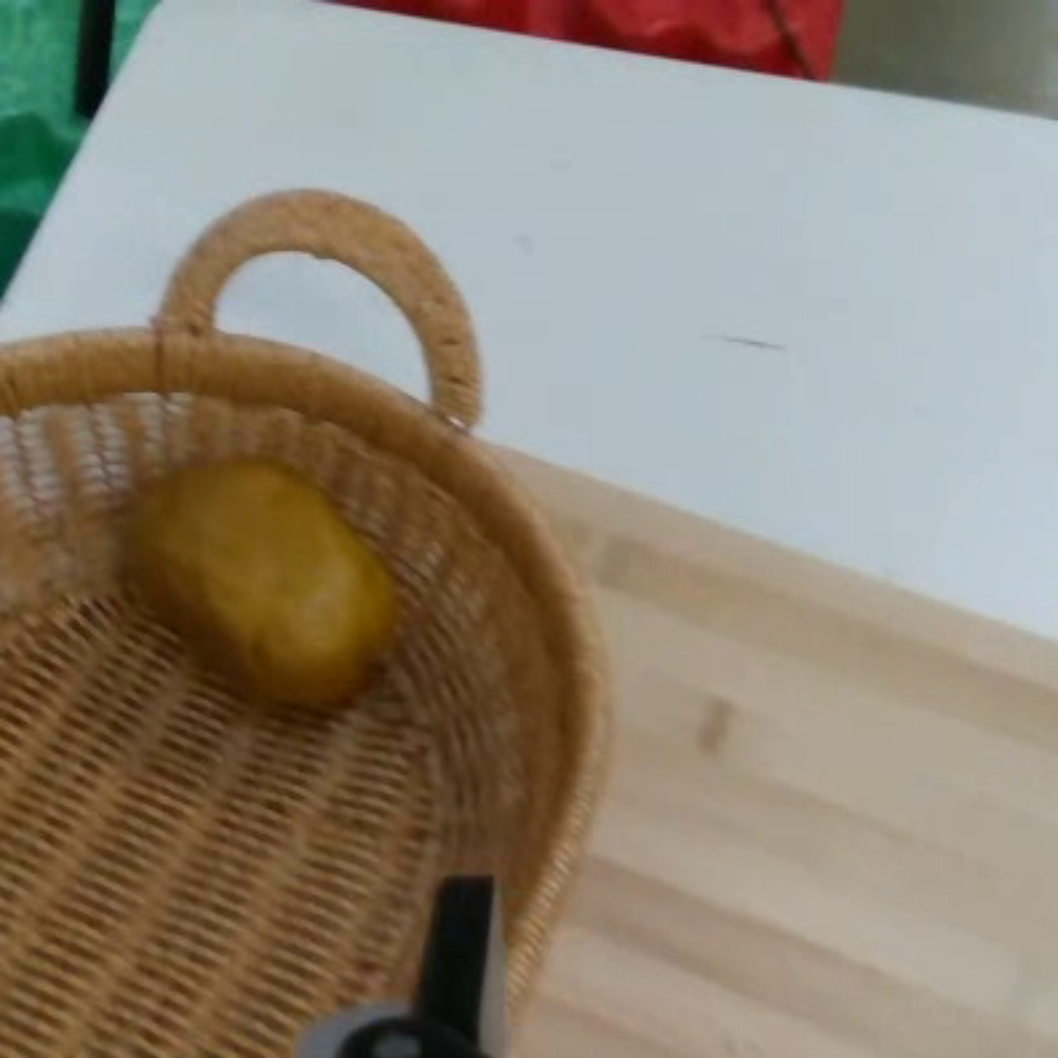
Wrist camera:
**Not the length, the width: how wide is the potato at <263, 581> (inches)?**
Approximately 2.4 in.

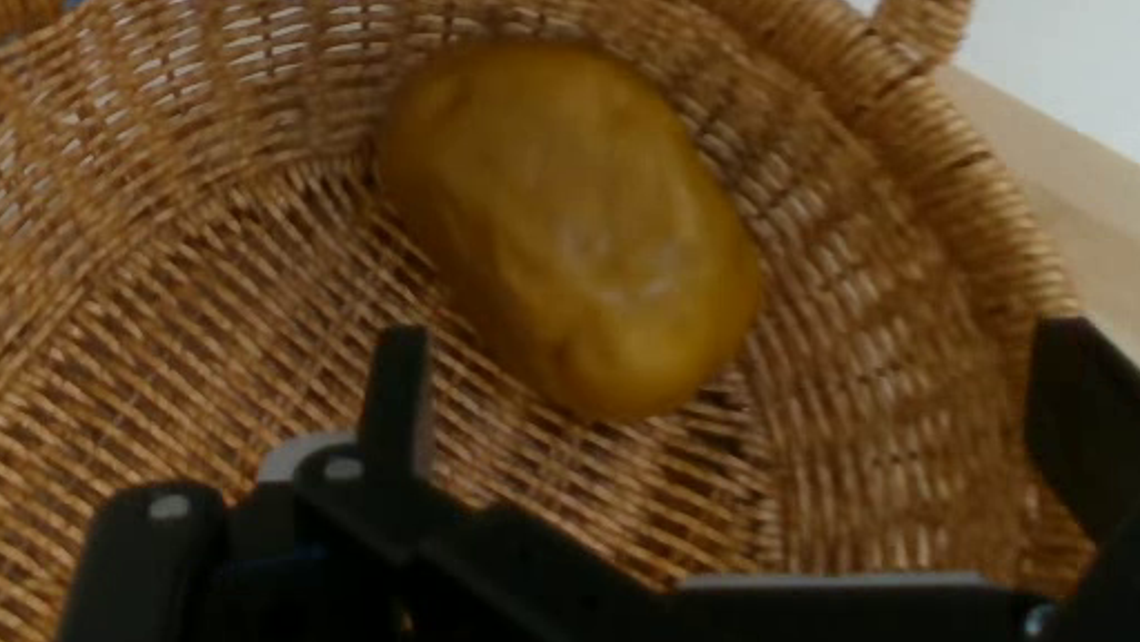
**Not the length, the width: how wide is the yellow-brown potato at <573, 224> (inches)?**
Approximately 2.5 in.

